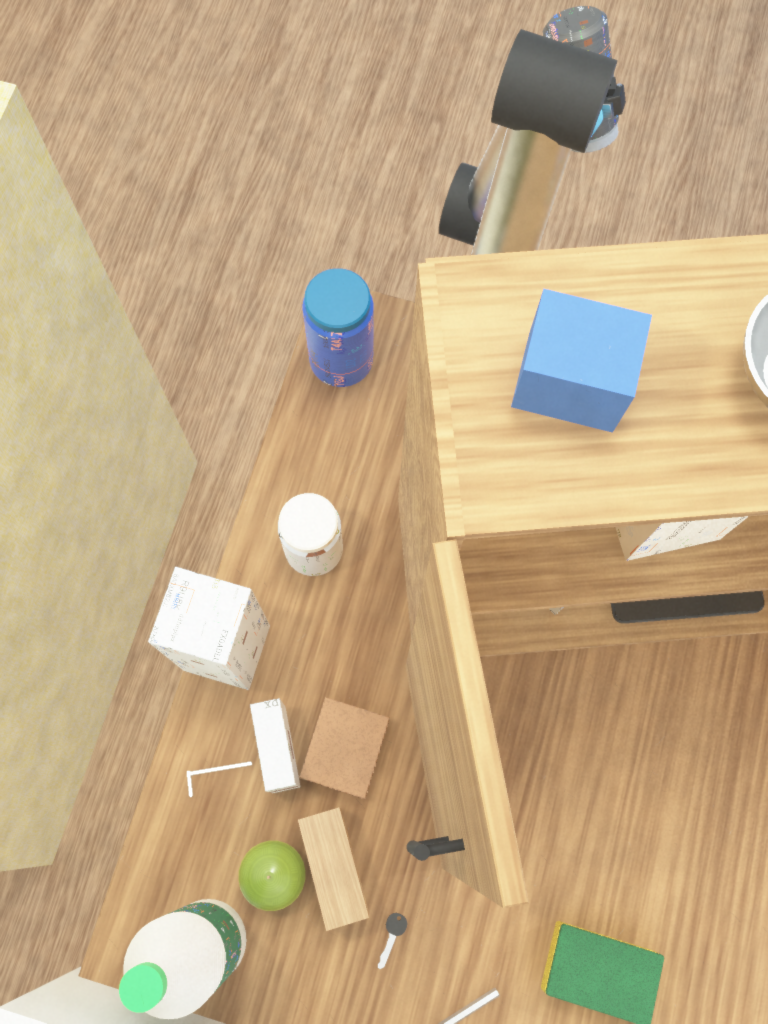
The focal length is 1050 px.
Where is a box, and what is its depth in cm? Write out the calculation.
Pixel: (344, 748)
Endpoints: (332, 788), (357, 707)
Span in the image = √((357 − 332)² + (788 − 707)²) = 85 px
True span ≈ 8.2 cm
Distance = focal length × true span ÷ span in the image = 1050 × 8.2 ÷ 85 = 101.3 cm
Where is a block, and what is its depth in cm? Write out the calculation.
Pixel: (581, 360)
Endpoints: (568, 420), (597, 302)
Span in the image = √((597 − 568)² + (420 − 302)²) = 122 px
True span ≈ 7.1 cm
Distance = focal length × true span ÷ span in the image = 1050 × 7.1 ÷ 122 = 61.1 cm
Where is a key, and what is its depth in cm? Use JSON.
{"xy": [394, 931], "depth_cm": 100.9}
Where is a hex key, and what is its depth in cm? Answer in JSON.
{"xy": [212, 770], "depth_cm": 104.9}
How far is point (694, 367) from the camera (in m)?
0.64
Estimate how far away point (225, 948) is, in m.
0.87
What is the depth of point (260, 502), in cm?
113.3
